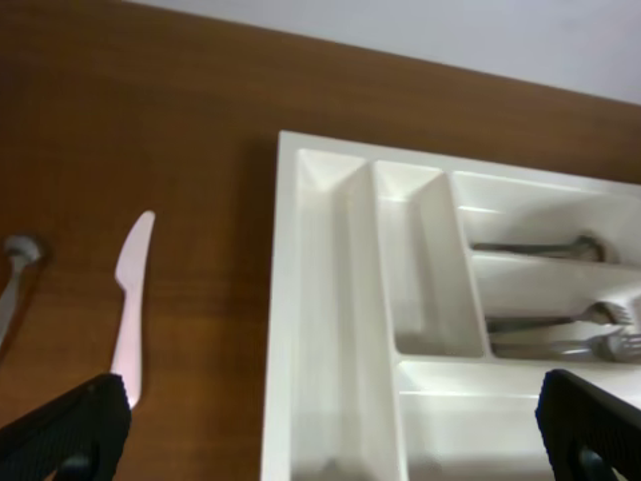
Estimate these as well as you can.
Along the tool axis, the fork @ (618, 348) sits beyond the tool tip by 10.5 inches.
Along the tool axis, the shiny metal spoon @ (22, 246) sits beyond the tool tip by 9.5 inches.
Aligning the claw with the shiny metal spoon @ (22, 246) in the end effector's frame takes 10.1 inches to the left and 3.4 inches down.
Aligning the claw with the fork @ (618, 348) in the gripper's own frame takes 11.0 inches to the right and 8.3 inches down.
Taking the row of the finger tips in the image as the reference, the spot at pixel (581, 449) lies below it.
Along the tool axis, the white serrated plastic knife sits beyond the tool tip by 7.3 inches.
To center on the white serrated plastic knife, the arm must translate left.
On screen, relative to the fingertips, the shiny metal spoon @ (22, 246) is higher.
